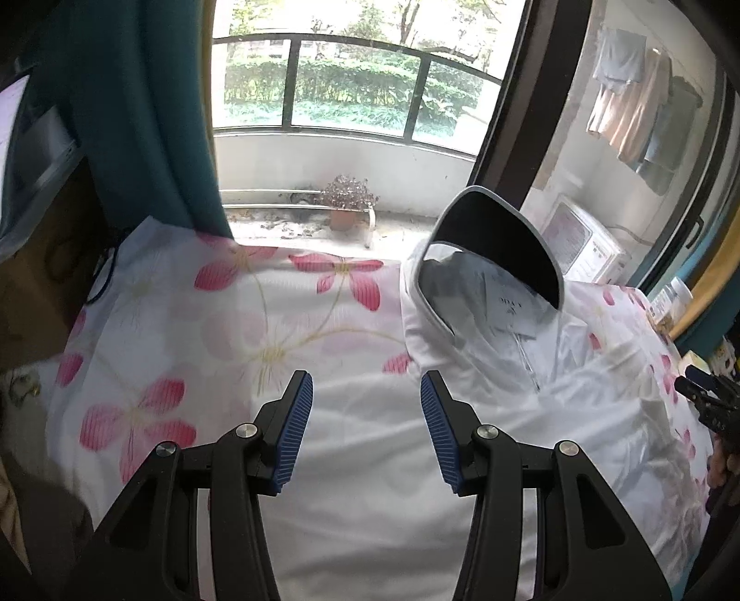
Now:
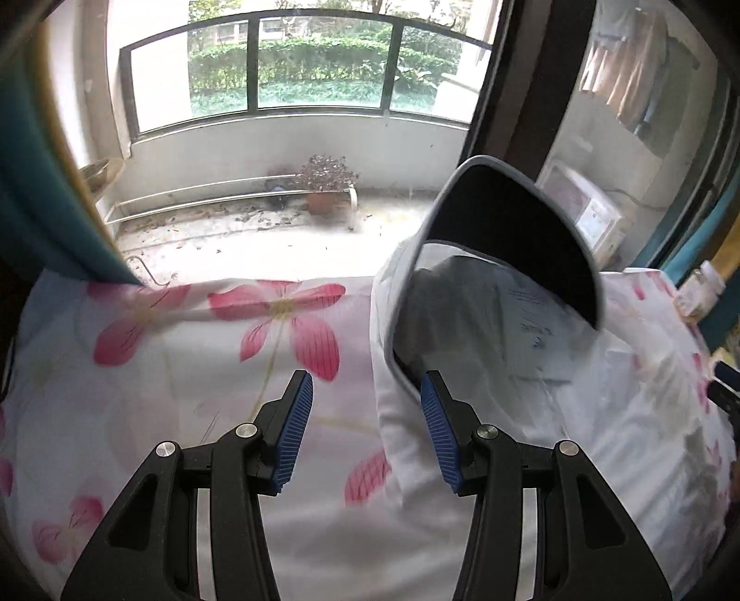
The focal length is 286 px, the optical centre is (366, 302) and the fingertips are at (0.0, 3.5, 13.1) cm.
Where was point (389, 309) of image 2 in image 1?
[412, 275]
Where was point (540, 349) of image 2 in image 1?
[512, 314]
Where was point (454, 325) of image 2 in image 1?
[454, 292]
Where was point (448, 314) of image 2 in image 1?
[450, 286]
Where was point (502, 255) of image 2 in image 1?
[489, 256]
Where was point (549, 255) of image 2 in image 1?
[522, 256]
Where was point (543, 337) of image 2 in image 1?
[515, 308]
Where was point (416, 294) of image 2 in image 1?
[427, 273]
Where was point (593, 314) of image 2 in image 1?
[556, 300]
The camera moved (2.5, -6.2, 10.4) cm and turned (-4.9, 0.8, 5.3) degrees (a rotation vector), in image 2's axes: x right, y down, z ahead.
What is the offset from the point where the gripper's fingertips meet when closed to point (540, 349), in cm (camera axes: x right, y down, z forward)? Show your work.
In image 1: (512, 314)
Lens distortion: too large to triangulate
Estimated depth ~ 18.7 cm
Right of the camera ~ 13.3 cm
Down from the camera ~ 3.6 cm
From the fingertips = (right, down, depth) - fingertips = (13.3, 3.6, 18.7) - (0.0, 3.5, 13.1) = (13.3, 0.1, 5.6) cm
Between the fingers? no
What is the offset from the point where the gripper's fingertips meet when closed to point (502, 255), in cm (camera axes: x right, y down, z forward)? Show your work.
In image 1: (489, 256)
Lens distortion: too large to triangulate
Estimated depth ~ 22.1 cm
Right of the camera ~ 11.6 cm
Down from the camera ~ -4.0 cm
From the fingertips = (right, down, depth) - fingertips = (11.6, -4.0, 22.1) - (0.0, 3.5, 13.1) = (11.6, -7.5, 9.0) cm
Between the fingers? no
